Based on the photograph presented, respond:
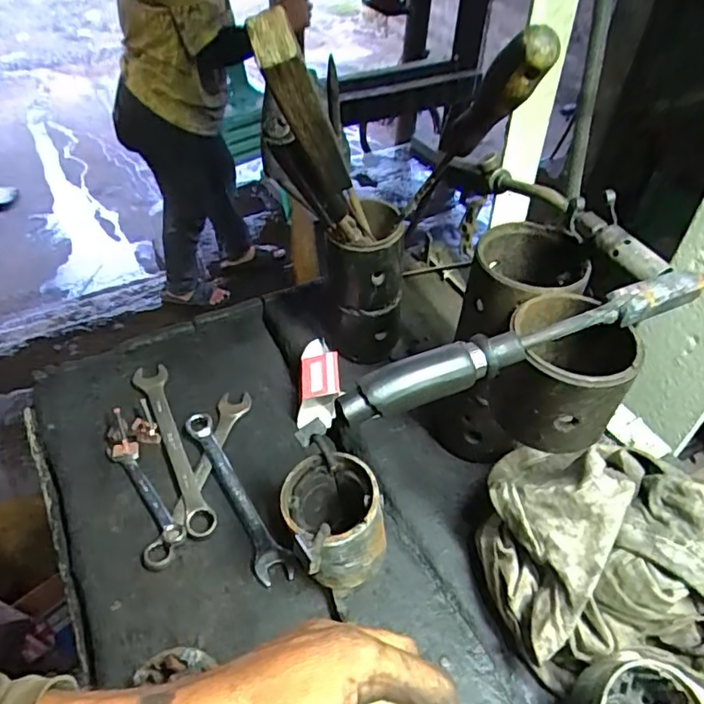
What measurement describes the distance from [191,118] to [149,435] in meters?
1.385

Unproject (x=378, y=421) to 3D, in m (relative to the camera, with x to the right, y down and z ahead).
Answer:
(0.029, 0.075, 0.631)

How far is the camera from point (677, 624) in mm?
401

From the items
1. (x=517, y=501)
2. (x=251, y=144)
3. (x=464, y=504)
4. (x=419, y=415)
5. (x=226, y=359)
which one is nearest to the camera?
(x=517, y=501)

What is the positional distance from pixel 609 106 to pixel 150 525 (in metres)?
2.068

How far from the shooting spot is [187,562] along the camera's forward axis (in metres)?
0.530

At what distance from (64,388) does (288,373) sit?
0.832 ft

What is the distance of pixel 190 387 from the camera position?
0.664 meters

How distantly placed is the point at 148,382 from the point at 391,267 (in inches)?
12.01

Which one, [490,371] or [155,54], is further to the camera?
[155,54]

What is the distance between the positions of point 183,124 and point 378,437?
57.02 inches

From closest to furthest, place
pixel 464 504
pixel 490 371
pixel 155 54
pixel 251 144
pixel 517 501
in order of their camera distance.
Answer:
1. pixel 490 371
2. pixel 517 501
3. pixel 464 504
4. pixel 155 54
5. pixel 251 144

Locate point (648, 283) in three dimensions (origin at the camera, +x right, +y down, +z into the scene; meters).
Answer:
(0.200, -0.046, 0.391)

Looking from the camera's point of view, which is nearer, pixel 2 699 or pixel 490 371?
pixel 2 699

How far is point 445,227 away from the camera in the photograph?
0.764 metres

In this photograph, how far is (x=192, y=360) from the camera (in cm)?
69.4

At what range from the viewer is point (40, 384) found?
660mm

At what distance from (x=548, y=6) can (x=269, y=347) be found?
45.2 cm

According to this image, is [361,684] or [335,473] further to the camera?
[335,473]

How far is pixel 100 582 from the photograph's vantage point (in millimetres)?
517

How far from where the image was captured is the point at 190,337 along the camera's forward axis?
710mm

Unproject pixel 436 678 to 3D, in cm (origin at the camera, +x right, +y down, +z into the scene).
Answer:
(3.6, 14.1, 25.0)

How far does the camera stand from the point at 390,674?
0.244 metres
